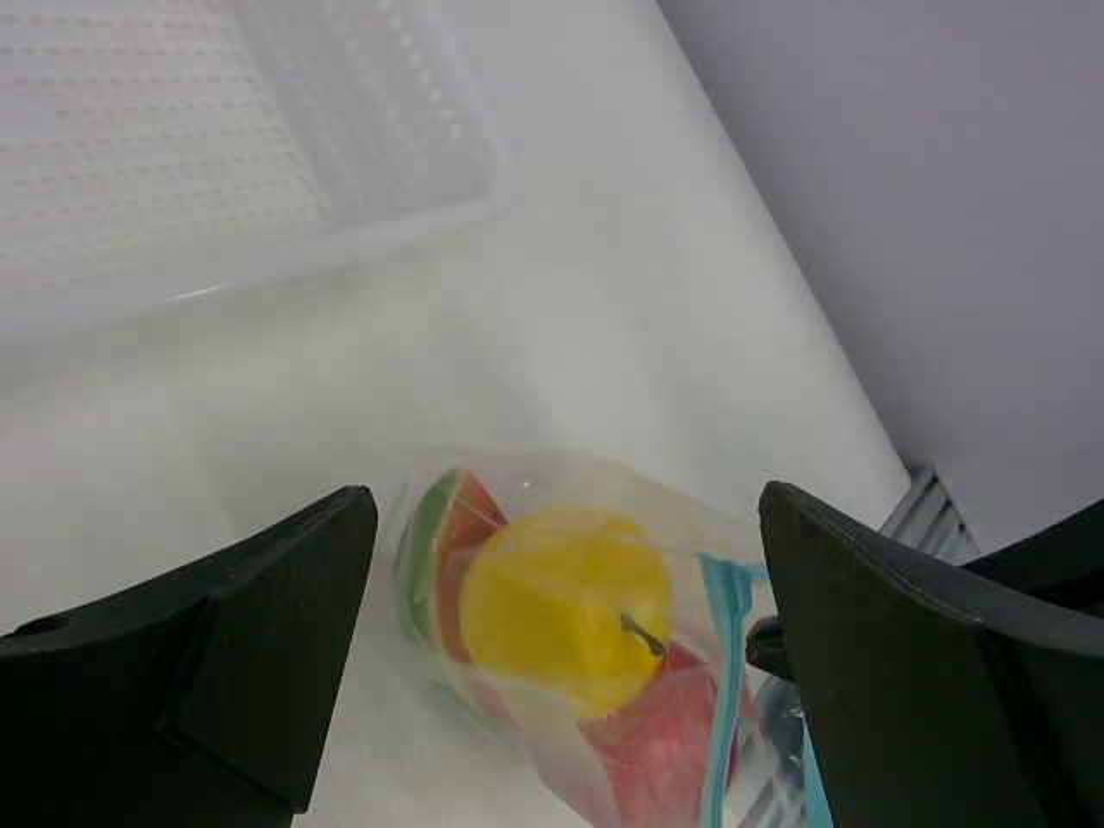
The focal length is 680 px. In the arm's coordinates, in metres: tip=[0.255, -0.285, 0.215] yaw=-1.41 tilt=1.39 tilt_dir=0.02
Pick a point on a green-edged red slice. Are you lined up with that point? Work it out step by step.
Green-edged red slice: pixel (435, 535)
Going straight down, the gripper lands at: (298, 625)
Error right in the image ~ 0.032 m
Error up in the image ~ 0.030 m
Image right, in the arm's axes = (cos(yaw), sin(yaw)) = (cos(-1.41), sin(-1.41)) = (0.160, -0.987)
Image up, in the arm's axes = (-sin(yaw), cos(yaw)) = (0.987, 0.160)
Move = error right * image right + error up * image up = 0.032 * (0.160, -0.987) + 0.030 * (0.987, 0.160) = (0.035, -0.027) m
Goal = tip + move = (0.255, -0.285) + (0.035, -0.027) = (0.290, -0.312) m
Length of the move = sqrt(0.035**2 + (-0.027)**2) = 0.044 m
Lined up (within 0.02 m)? 0.044 >= 0.02, so no
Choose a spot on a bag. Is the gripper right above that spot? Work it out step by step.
Bag: pixel (587, 639)
Going straight down, the gripper lands at: (298, 625)
Error right in the image ~ 0.070 m
Error up in the image ~ -0.013 m
Image right, in the arm's axes = (cos(yaw), sin(yaw)) = (cos(-1.41), sin(-1.41)) = (0.160, -0.987)
Image up, in the arm's axes = (-sin(yaw), cos(yaw)) = (0.987, 0.160)
Move = error right * image right + error up * image up = 0.070 * (0.160, -0.987) + (-0.013) * (0.987, 0.160) = (-0.002, -0.071) m
Goal = tip + move = (0.255, -0.285) + (-0.002, -0.071) = (0.253, -0.356) m
Length of the move = sqrt((-0.002)**2 + (-0.071)**2) = 0.071 m
Lined up (within 0.02 m)? 0.071 >= 0.02, so no
